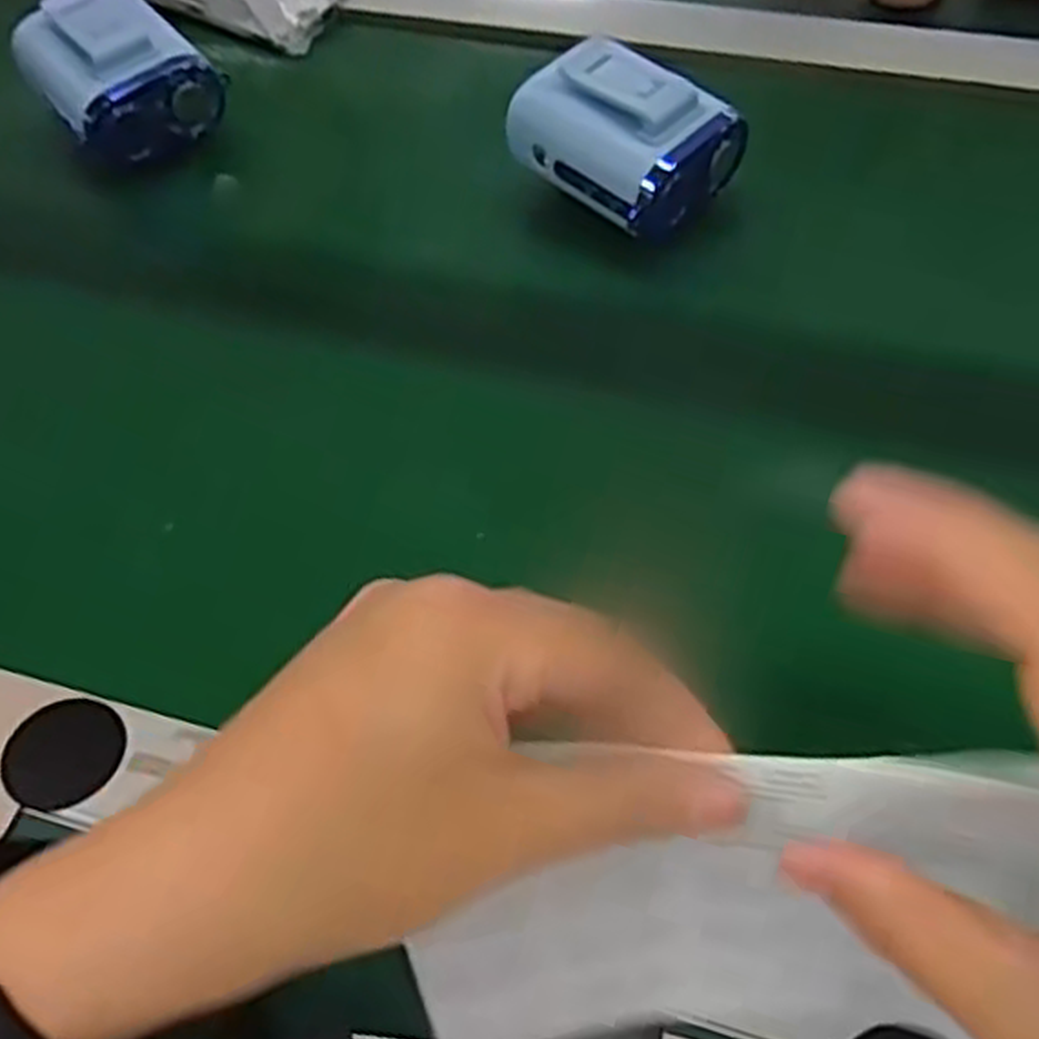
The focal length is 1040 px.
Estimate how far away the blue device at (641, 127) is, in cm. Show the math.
Endpoints: (530, 75), (718, 194)
Real size ≈ 9.4 cm
Apparent size = √((718 - 530)² + (194 - 75)²) = 222 px
Distance = focal length × real size / apparent size = 1040 × 9.4 / 222 = 44.0 cm
